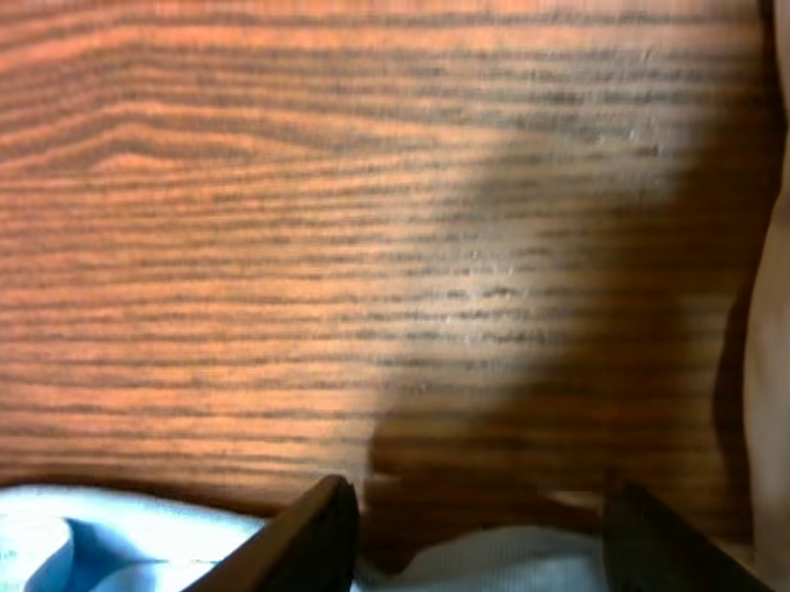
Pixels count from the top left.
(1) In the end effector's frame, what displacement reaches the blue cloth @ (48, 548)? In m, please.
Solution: left 0.085 m, then down 0.018 m, then forward 0.007 m
